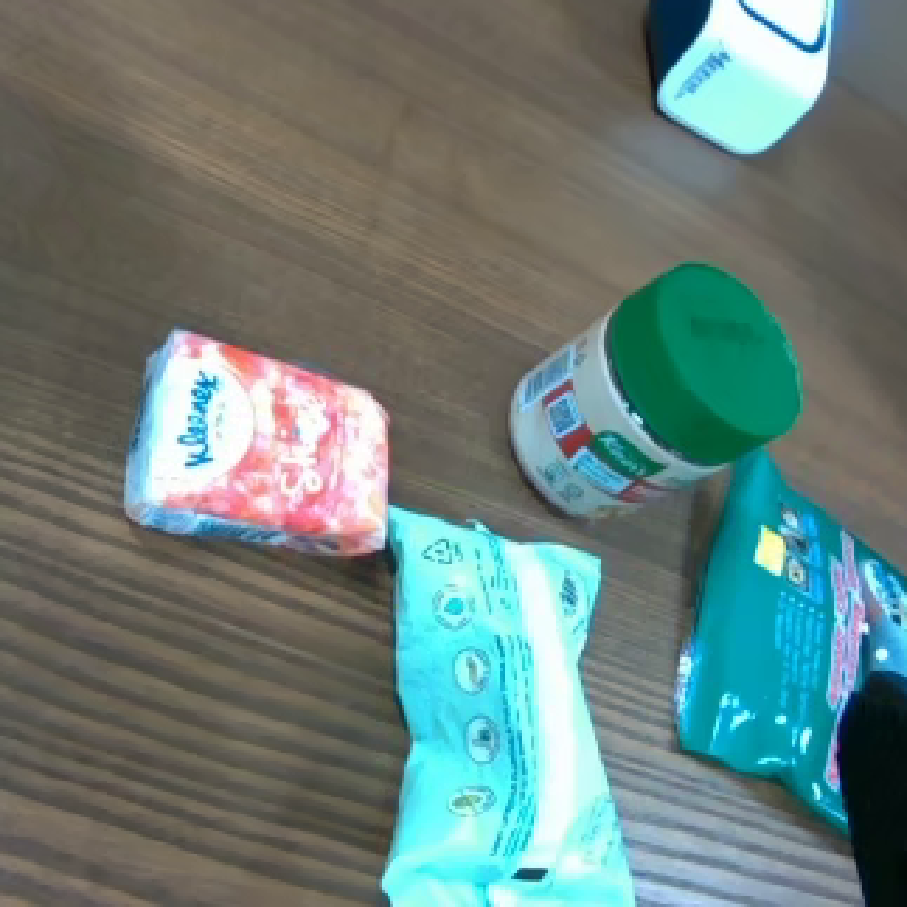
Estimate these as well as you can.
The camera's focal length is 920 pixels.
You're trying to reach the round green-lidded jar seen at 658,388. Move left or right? right
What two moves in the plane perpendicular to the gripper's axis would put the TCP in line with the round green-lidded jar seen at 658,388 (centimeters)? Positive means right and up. (8.8, -4.9)
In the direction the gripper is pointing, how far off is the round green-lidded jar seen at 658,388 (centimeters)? 18.8
